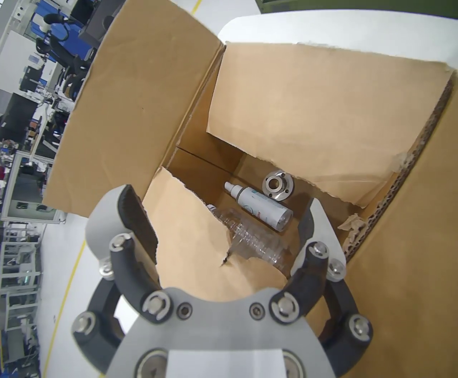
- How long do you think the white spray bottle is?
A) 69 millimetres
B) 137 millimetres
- B) 137 millimetres
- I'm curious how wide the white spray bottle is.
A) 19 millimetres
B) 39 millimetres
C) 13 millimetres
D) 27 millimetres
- B) 39 millimetres
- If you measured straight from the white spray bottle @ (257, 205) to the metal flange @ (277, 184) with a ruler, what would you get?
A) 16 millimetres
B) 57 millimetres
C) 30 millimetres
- B) 57 millimetres
